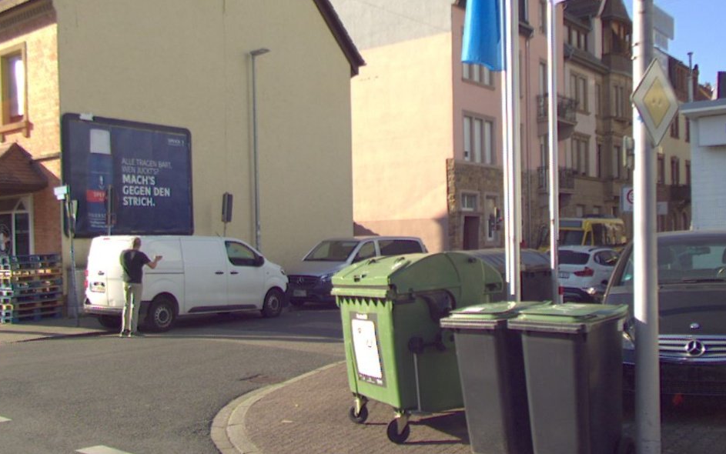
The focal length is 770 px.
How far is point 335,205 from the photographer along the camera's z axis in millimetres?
25878

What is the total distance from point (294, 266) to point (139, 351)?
347 inches

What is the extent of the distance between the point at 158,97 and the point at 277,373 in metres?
11.6

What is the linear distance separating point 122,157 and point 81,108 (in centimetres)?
152

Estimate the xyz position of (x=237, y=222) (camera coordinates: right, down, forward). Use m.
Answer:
(-3.62, -0.11, 22.13)

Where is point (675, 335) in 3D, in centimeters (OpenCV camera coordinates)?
(247, 84, 610)

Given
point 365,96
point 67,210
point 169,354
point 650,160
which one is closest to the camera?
point 650,160

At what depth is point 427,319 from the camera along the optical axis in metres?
6.01

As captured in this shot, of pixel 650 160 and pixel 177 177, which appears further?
pixel 177 177

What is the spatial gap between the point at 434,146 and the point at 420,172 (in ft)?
4.11

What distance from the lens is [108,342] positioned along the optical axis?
13.5 meters

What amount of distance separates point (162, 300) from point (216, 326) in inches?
65.3

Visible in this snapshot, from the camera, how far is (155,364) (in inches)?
439

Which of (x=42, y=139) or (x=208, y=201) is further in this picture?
(x=208, y=201)

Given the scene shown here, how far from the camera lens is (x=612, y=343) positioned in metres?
5.08

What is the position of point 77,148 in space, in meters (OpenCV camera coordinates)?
(-6.72, -1.80, 17.96)

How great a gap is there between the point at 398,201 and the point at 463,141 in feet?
12.3

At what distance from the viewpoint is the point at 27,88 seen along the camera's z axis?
18490 mm

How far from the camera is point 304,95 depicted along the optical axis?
24.8m

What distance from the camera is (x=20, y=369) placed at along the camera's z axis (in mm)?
10281

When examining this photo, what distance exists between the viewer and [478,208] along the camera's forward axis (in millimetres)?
33544

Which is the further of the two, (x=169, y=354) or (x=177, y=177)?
(x=177, y=177)

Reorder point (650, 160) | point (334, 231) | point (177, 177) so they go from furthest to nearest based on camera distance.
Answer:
1. point (334, 231)
2. point (177, 177)
3. point (650, 160)
